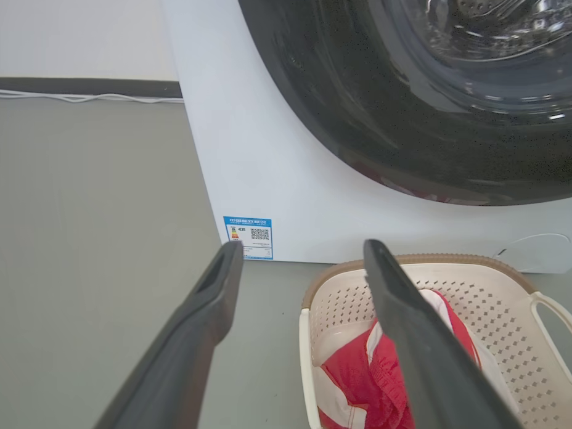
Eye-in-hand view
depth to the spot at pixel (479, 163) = 27.5 centimeters
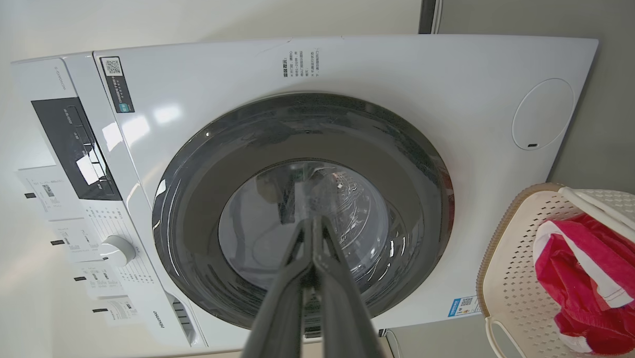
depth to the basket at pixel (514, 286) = 43.4 centimeters
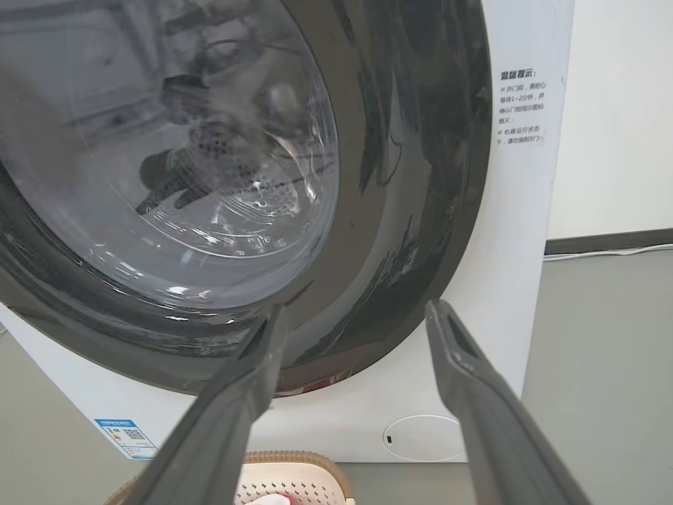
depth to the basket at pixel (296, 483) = 37.4 centimeters
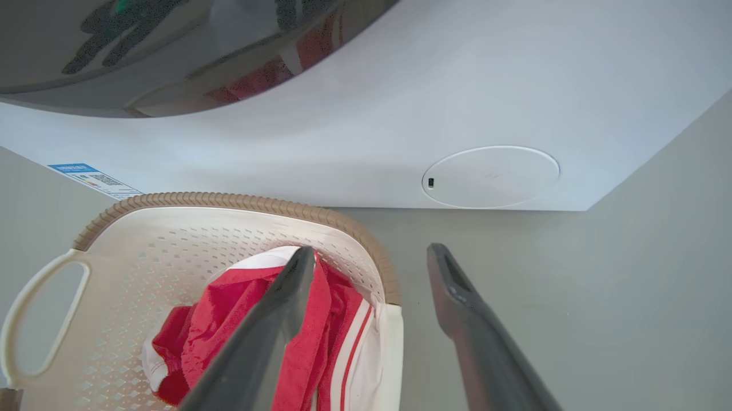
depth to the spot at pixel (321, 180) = 25.0 centimeters
